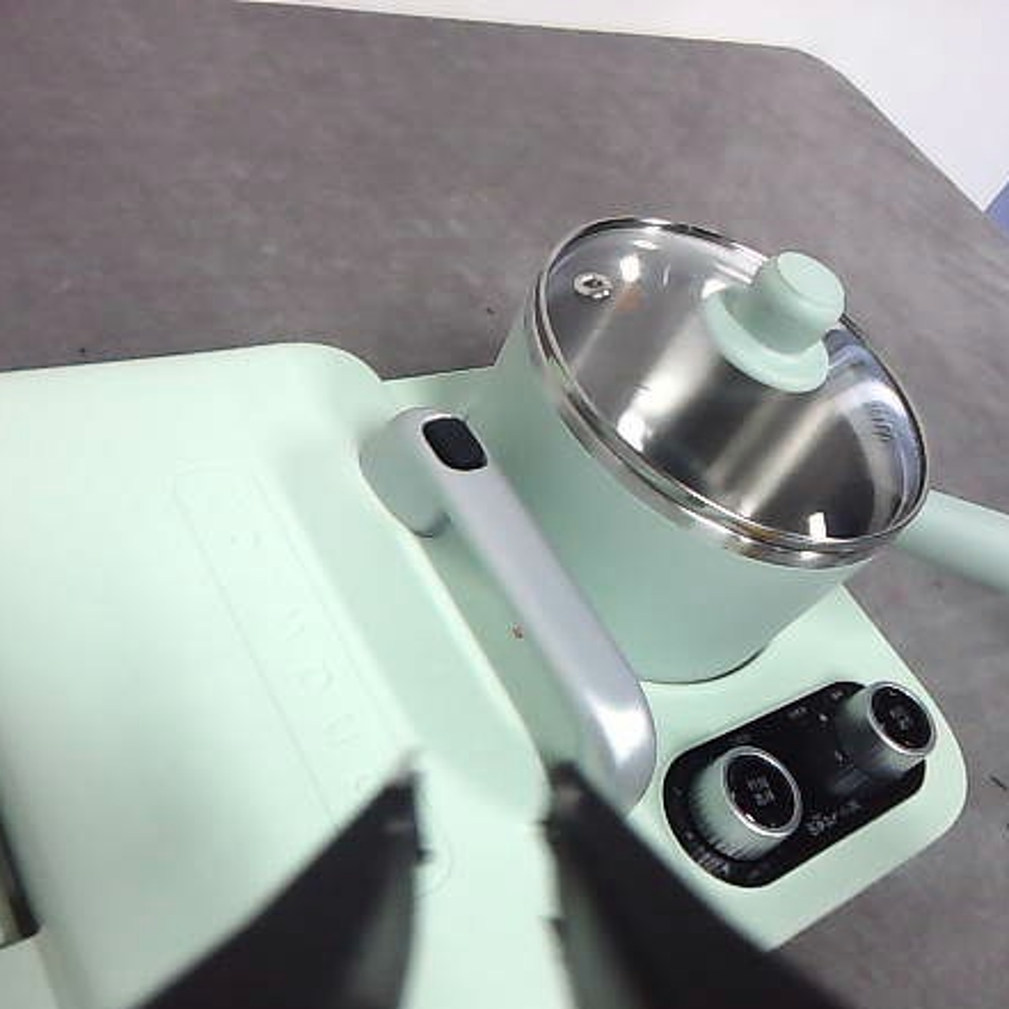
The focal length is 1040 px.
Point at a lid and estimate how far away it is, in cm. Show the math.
Location: (705, 360)
Edge pixels: (536, 286), (925, 480)
Apparent size = sqrt((925 - 536)^2 + (480 - 286)^2) = 435 px
Actual size ≈ 15.2 cm
Depth = focal length * actual size / apparent size = 1040 * 15.2 / 435 = 36.3 cm
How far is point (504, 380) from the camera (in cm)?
36.6
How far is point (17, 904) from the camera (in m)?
0.248
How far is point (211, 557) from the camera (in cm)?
30.6
